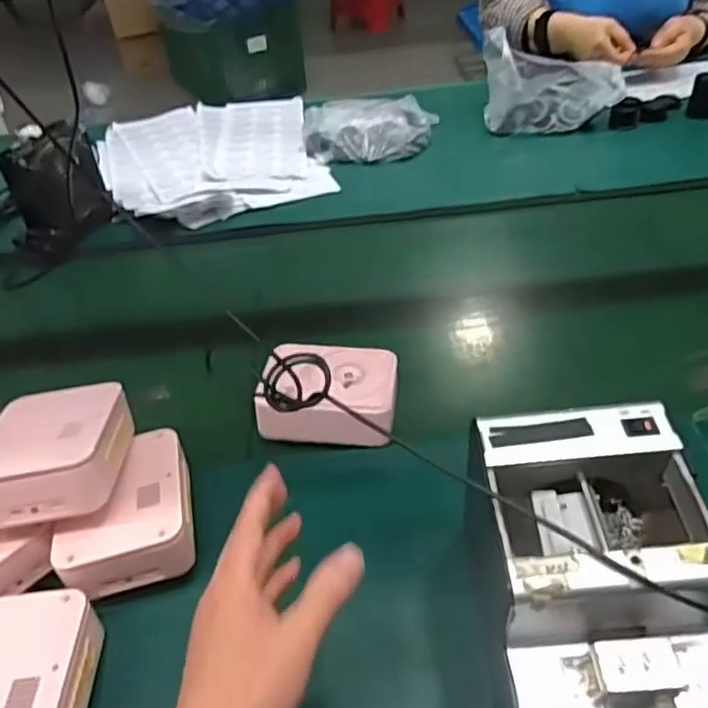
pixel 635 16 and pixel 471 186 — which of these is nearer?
pixel 471 186

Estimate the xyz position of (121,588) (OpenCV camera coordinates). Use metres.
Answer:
(-0.180, 0.182, 0.513)

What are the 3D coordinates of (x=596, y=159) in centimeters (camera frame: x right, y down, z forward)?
(37.3, -29.9, 101.5)

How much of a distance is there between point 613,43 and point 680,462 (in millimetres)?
922

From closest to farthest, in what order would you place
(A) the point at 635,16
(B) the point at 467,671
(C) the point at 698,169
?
(B) the point at 467,671 → (C) the point at 698,169 → (A) the point at 635,16

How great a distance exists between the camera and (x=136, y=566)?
0.50m

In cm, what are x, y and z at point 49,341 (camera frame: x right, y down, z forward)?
(-42.5, -1.7, 92.2)

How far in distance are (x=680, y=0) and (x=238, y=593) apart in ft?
4.40

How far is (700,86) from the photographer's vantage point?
3.310 feet

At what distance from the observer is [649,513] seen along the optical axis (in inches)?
17.74

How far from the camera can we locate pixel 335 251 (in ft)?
3.24

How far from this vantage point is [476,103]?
107.7 centimetres

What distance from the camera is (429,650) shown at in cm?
46.8

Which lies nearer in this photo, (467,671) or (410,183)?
(467,671)

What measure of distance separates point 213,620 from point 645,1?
133.4 cm

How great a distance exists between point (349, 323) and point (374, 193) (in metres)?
0.20

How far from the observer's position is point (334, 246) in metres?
0.98

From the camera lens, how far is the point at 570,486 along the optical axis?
0.42 metres

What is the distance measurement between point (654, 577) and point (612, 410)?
11.2 cm

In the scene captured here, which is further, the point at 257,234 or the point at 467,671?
the point at 257,234

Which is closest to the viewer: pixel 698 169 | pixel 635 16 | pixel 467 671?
pixel 467 671

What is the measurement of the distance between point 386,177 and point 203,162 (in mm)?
278

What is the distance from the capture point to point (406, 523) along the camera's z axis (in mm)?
510
